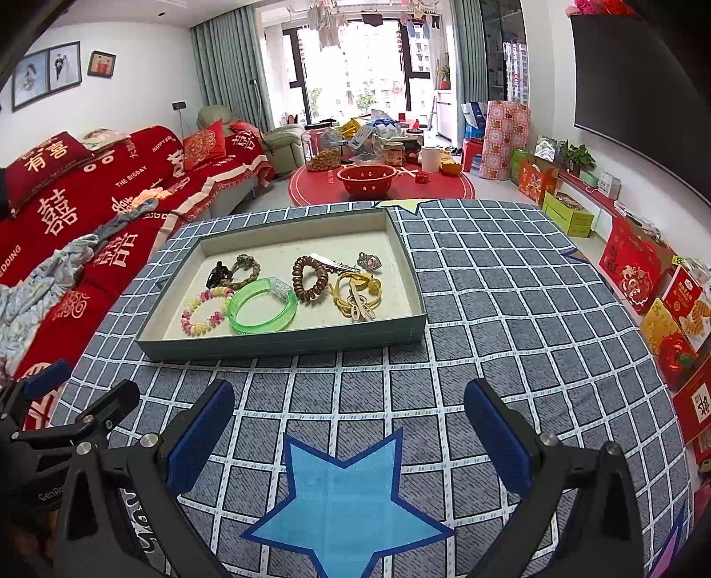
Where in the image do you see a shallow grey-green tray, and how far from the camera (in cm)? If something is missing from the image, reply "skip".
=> (x=284, y=340), 22 cm
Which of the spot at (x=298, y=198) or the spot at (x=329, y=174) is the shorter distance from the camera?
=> the spot at (x=298, y=198)
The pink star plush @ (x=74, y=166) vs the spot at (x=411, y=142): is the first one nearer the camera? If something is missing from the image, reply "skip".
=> skip
